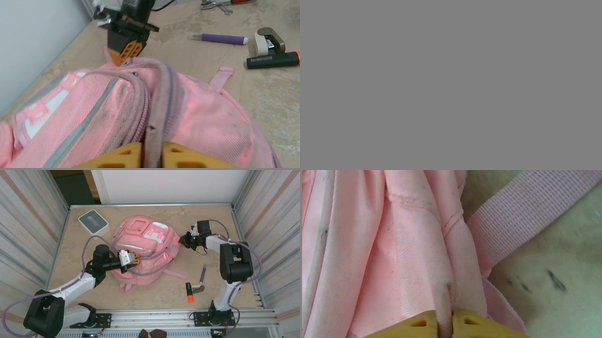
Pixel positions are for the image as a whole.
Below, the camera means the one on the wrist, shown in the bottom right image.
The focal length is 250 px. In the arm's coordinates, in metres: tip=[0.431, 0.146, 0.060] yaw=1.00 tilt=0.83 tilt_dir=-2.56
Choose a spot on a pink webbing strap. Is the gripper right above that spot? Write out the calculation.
Pink webbing strap: at (547, 190)
Spot straight below the gripper: (497, 296)
Offset right in the picture ≈ 0.017 m
Offset up in the picture ≈ 0.049 m
Picture right, in the arm's axes = (cos(yaw), sin(yaw)) = (cos(1.00), sin(1.00)) = (0.540, 0.841)
Picture up, in the arm's axes = (-sin(yaw), cos(yaw)) = (-0.841, 0.540)
Move = offset right * picture right + offset up * picture up = 0.017 * (0.540, 0.841) + 0.049 * (-0.841, 0.540) = (-0.032, 0.041) m
Target = tip + move = (0.431, 0.146) + (-0.032, 0.041) = (0.399, 0.187) m
Distance to move = sqrt((-0.032)^2 + 0.041^2) = 0.052 m
Lined up (within 0.02 m)? 0.052 >= 0.02, so no
